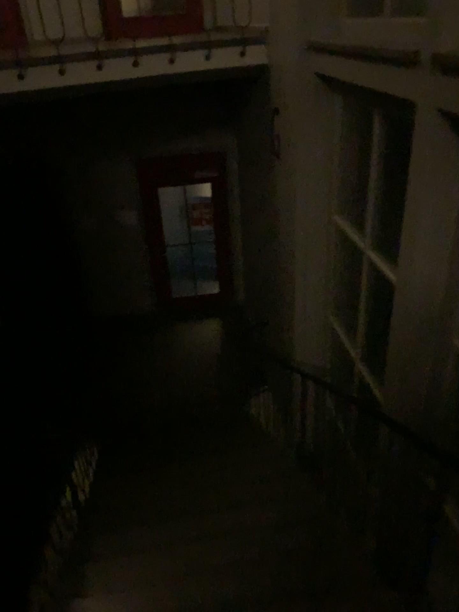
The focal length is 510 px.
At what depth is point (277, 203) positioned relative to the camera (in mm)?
4367

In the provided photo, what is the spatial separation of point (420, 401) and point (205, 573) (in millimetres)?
1359

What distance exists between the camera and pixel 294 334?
4652 millimetres

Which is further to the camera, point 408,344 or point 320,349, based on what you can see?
point 320,349

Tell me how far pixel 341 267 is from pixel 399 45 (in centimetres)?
170

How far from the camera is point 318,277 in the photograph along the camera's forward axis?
399 cm

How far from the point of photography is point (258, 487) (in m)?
3.49

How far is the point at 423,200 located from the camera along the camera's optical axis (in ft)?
6.70

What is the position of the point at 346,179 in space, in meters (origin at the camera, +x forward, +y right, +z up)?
(3.61, 0.84, 0.85)

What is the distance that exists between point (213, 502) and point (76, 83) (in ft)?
10.7

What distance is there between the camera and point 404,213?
6.95ft

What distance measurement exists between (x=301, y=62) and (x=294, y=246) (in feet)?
4.79

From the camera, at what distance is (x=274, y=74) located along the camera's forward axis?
377cm

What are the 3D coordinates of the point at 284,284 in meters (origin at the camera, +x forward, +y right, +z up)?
(4.62, 0.51, 0.14)

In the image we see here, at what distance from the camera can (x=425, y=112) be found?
6.18ft

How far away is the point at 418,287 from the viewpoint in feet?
7.40

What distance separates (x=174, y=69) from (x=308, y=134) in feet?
4.33

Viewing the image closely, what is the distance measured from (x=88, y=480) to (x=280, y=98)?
3.29 m

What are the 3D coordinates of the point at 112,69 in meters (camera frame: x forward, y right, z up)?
(3.94, -0.90, 1.78)
